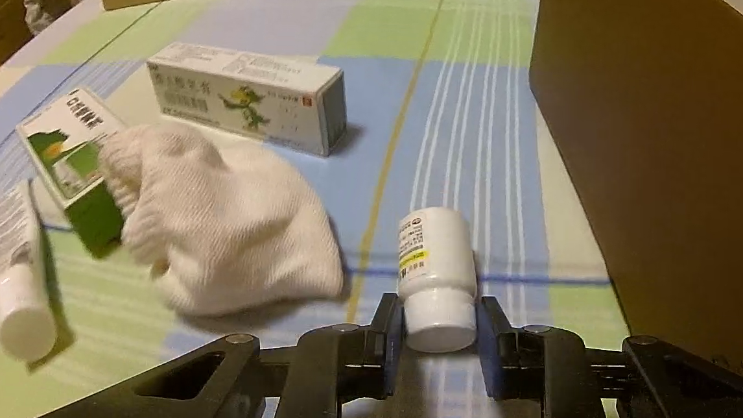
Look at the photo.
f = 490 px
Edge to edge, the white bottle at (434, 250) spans 2.3 centimeters.
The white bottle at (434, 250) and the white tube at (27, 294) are 16.2 centimeters apart.
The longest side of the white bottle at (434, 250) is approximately 4.6 centimeters.
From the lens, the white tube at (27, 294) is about 13.7 centimeters away.
